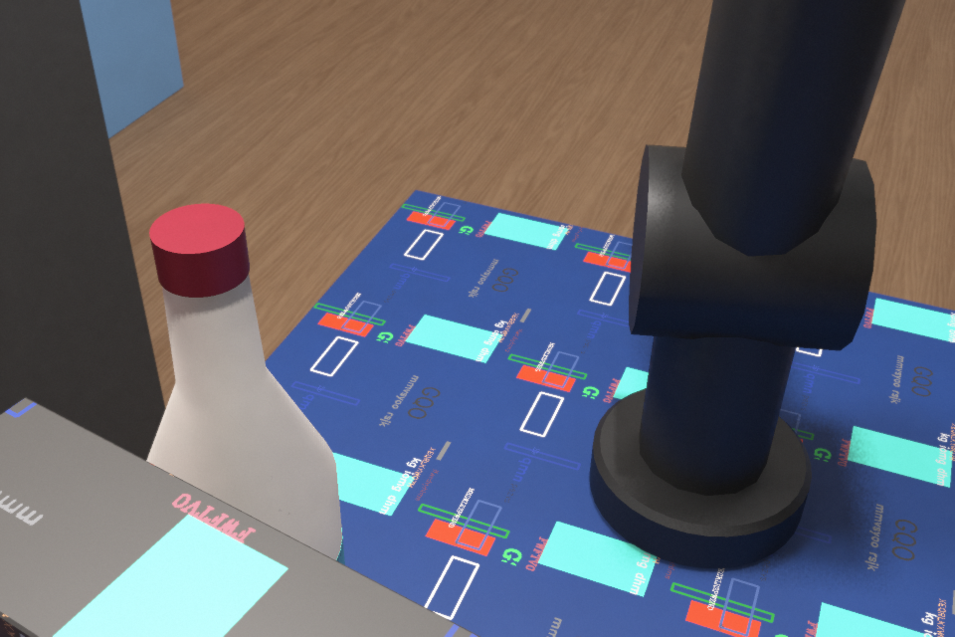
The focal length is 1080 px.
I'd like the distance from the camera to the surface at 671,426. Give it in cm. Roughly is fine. The camera is separated from the surface at 671,426 by 61cm.
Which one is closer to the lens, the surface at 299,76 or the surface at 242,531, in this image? Of the surface at 299,76 and the surface at 242,531, nearest the camera position is the surface at 242,531.
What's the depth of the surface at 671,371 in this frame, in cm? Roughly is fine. Relative to the camera, the surface at 671,371 sits at a depth of 59cm.
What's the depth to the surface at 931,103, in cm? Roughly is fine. Measured from the camera, the surface at 931,103 is 252cm away.
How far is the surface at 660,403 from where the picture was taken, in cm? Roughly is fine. From the lens, the surface at 660,403 is about 61cm away.
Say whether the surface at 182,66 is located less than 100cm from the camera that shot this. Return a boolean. false
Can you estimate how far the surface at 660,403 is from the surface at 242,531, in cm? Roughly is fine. In the real scene, the surface at 242,531 and the surface at 660,403 are separated by 37cm, point to point.
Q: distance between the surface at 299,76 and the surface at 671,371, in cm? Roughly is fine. The direct distance between the surface at 299,76 and the surface at 671,371 works out to 214cm.
